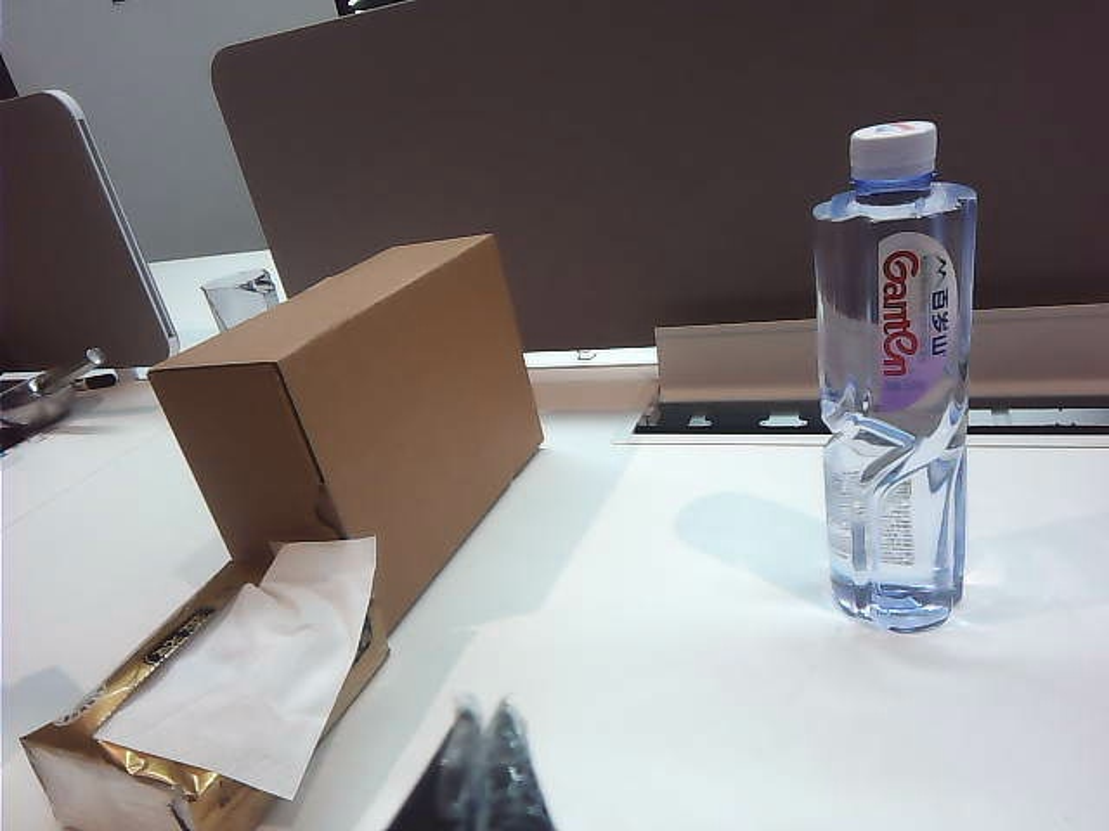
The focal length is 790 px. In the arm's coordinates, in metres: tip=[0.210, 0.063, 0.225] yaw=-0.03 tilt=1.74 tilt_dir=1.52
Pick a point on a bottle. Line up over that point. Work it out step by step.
Bottle: pixel (894, 238)
Spot straight below the gripper: below the picture
Gap right in the picture ~ 0.131 m
Gap up in the picture ~ 0.234 m
Picture right, in the arm's axes = (cos(yaw), sin(yaw)) = (cos(-0.03), sin(-0.03)) = (1.000, -0.030)
Picture up, in the arm's axes = (-sin(yaw), cos(yaw)) = (0.030, 1.000)
Move = gap right * picture right + gap up * picture up = 0.131 * (1.000, -0.030) + 0.234 * (0.030, 1.000) = (0.138, 0.230) m
New position = tip + move = (0.210, 0.063) + (0.138, 0.230) = (0.348, 0.293) m
Distance to move = sqrt(0.138**2 + 0.230**2) = 0.268 m
Lined up before moving (within 0.02 m)? 0.268 >= 0.02, so no
